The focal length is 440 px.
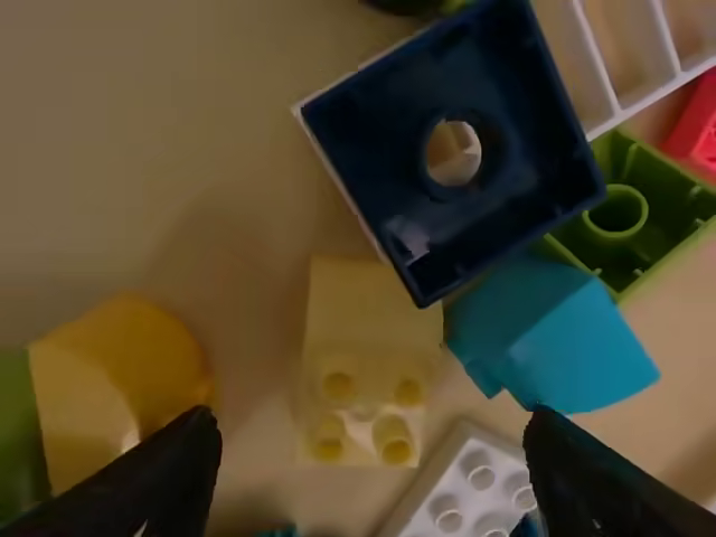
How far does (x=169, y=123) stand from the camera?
102 mm

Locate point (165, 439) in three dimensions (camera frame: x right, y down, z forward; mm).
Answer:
(-34, 28, 73)

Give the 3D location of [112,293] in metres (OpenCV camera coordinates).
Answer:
(-0.065, 0.005, 0.110)

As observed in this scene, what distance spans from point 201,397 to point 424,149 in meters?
0.083

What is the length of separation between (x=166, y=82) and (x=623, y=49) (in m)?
0.107

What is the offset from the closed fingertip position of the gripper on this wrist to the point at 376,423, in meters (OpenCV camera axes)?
(0.002, 0.000, 0.005)

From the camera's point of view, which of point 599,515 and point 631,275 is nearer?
point 599,515

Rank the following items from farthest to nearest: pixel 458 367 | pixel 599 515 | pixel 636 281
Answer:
pixel 458 367, pixel 636 281, pixel 599 515

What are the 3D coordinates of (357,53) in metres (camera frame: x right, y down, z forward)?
(-0.002, -0.052, 0.103)

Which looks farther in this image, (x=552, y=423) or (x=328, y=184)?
(x=328, y=184)

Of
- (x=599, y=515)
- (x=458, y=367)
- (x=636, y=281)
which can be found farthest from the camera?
(x=458, y=367)

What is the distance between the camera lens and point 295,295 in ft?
0.379

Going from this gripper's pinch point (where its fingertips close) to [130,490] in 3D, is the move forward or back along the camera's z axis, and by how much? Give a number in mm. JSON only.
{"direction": "back", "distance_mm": 35}

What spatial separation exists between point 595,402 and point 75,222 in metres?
0.128

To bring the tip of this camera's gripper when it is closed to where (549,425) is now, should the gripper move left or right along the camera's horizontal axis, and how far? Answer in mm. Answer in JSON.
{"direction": "right", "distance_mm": 33}

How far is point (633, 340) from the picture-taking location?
92 millimetres

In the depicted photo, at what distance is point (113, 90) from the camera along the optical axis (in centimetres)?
9.9

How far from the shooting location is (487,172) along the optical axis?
64 millimetres

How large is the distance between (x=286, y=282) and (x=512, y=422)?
0.080 m

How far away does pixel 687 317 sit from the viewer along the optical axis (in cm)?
13.1

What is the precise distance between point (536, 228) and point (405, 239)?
19 mm

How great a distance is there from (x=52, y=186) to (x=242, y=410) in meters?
0.073

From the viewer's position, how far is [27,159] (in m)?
0.100

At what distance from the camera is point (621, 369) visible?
9.4 centimetres

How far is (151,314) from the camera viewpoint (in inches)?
4.15

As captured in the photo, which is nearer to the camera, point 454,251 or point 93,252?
point 454,251

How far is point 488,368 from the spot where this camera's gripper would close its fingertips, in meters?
0.030
